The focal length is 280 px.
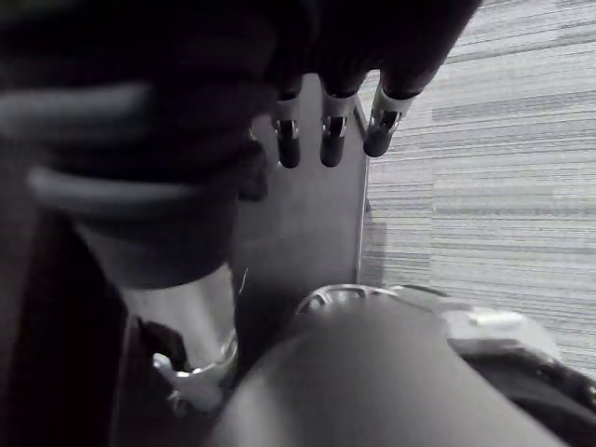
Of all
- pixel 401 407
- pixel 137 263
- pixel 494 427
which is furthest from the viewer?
pixel 494 427

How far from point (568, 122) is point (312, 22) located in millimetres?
719

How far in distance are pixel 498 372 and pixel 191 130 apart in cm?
17.9

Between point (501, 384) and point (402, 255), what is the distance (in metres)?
0.464

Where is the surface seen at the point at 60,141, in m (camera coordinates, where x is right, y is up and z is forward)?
(-0.037, 0.015, 0.044)

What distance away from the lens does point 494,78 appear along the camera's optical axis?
0.580 metres

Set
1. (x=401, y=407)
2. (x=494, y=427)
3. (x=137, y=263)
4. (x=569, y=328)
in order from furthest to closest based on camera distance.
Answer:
(x=569, y=328)
(x=494, y=427)
(x=401, y=407)
(x=137, y=263)

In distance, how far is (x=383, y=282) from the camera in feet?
2.029

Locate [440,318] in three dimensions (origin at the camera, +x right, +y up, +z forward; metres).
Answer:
(0.090, -0.052, 0.168)

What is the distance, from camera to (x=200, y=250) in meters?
0.064

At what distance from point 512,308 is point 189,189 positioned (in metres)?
0.650

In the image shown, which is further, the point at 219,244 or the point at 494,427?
the point at 494,427

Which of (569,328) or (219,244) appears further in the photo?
(569,328)

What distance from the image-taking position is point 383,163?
0.660 meters

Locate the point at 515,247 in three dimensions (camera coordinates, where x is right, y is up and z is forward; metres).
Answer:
(0.427, -0.028, 0.532)

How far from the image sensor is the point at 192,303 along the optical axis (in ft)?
0.234

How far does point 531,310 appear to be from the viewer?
505 millimetres

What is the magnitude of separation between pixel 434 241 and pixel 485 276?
4.38 inches

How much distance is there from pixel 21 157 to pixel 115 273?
0.093 ft

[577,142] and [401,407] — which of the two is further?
[577,142]

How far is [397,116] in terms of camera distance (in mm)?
135

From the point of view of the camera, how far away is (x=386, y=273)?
612mm

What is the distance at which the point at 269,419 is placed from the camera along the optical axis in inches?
4.12
